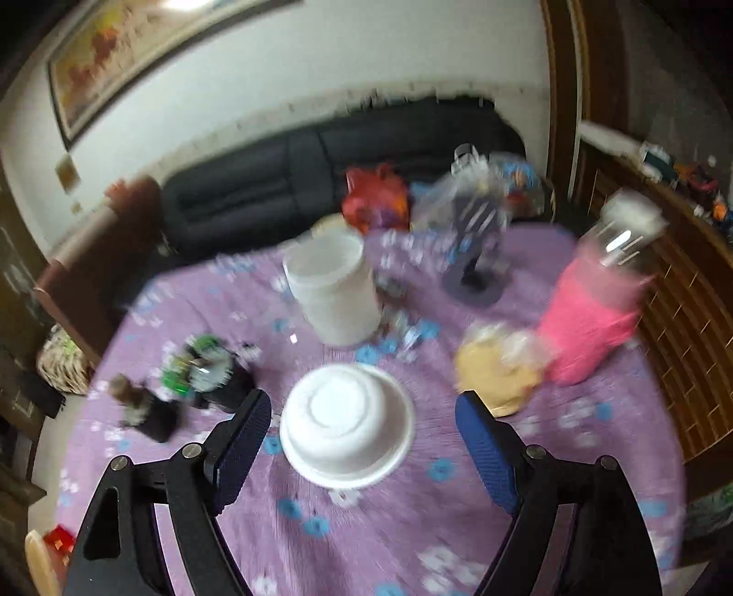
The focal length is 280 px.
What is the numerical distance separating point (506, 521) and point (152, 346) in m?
0.54

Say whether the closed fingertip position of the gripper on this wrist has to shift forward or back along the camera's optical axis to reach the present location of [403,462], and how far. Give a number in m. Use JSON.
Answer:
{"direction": "forward", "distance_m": 0.096}

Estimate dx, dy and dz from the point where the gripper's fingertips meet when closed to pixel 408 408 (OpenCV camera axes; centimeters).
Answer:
(4.3, 5.3, 13.0)

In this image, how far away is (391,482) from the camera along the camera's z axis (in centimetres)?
21.3

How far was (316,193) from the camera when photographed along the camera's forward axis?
109.7cm

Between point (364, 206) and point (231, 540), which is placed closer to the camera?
point (231, 540)

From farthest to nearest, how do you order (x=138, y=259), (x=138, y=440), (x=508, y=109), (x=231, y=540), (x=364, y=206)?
(x=138, y=259) > (x=508, y=109) > (x=364, y=206) > (x=138, y=440) > (x=231, y=540)

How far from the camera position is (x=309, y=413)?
0.741 feet

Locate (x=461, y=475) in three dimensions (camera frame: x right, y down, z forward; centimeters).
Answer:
(8.5, 13.8, 20.5)

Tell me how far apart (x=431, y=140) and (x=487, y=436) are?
3.965ft

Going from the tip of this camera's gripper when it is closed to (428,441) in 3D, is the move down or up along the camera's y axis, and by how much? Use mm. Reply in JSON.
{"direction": "down", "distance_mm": 77}

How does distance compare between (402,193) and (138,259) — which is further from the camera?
(138,259)

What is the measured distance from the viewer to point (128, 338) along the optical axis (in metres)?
0.41

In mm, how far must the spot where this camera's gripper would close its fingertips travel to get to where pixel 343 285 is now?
136

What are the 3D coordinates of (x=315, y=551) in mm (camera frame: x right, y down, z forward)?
(-40, 201, 176)

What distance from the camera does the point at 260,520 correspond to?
0.20 m

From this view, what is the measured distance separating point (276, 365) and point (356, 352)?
94 millimetres

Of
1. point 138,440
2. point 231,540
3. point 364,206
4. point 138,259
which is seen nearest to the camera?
point 231,540

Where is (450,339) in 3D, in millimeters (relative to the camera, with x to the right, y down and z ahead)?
(97, 26, 299)

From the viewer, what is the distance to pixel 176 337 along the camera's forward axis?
38.5 cm

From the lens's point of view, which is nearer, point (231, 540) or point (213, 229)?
point (231, 540)

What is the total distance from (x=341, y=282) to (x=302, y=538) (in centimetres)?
23.4

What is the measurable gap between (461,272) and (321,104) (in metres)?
1.21

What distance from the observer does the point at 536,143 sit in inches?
41.98

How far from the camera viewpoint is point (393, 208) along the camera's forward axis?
33.36 inches

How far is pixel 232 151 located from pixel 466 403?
57.04 inches

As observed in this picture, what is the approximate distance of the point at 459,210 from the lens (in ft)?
0.93
